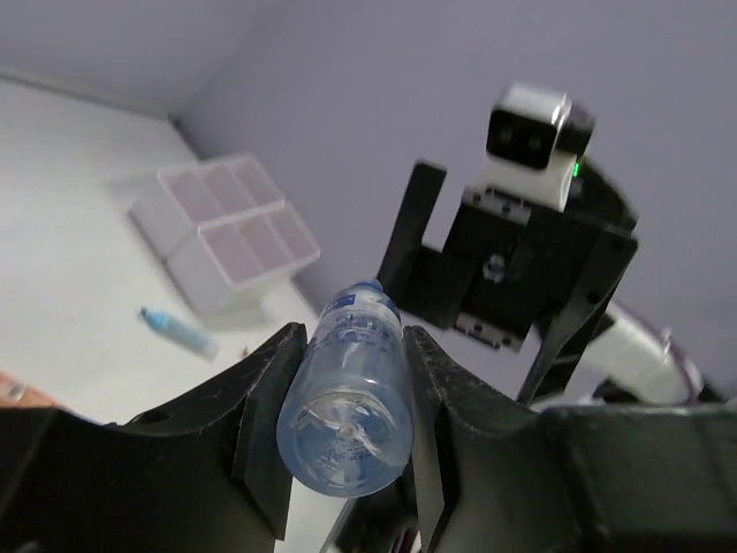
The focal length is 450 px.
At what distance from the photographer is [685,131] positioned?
26.12 inches

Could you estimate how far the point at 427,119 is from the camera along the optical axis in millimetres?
778

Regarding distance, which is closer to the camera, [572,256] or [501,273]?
[572,256]

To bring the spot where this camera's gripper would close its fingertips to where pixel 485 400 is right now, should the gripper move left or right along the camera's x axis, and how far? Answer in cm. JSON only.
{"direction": "right", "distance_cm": 2.7}

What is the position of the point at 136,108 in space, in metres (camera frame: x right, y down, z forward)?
(-0.427, -0.316, 0.810)

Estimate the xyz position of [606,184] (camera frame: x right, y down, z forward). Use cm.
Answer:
(16.8, -7.0, 32.0)

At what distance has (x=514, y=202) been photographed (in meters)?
0.283

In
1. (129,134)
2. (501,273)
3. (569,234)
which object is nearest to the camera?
(569,234)

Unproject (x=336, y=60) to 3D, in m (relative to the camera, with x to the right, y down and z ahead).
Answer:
(-0.063, -0.400, 0.805)

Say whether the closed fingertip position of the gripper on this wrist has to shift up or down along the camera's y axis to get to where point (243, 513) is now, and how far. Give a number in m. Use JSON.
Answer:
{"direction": "down", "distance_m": 0.024}

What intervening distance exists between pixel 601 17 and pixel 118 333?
31.04 inches

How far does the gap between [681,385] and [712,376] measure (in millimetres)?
333

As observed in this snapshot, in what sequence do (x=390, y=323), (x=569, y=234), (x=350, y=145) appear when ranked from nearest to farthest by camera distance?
1. (x=390, y=323)
2. (x=569, y=234)
3. (x=350, y=145)

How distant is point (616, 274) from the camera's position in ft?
0.801

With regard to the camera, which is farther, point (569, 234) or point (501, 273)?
point (501, 273)

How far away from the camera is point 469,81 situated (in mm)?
747

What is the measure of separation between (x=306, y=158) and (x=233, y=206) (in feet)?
0.815

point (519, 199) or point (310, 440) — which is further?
point (519, 199)

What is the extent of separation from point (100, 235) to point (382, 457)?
1.813ft

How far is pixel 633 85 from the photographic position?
67.5 cm

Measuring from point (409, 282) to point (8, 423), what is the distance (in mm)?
278

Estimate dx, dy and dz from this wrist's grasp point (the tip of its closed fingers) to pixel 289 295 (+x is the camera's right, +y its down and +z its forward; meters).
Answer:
(-0.140, 0.006, 0.652)

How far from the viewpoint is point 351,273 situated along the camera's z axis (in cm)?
86.5

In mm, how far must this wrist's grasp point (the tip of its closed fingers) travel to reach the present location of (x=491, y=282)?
167

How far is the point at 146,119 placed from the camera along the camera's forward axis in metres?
0.800

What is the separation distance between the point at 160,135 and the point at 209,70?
6.68 inches

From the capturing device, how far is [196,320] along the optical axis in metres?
0.572
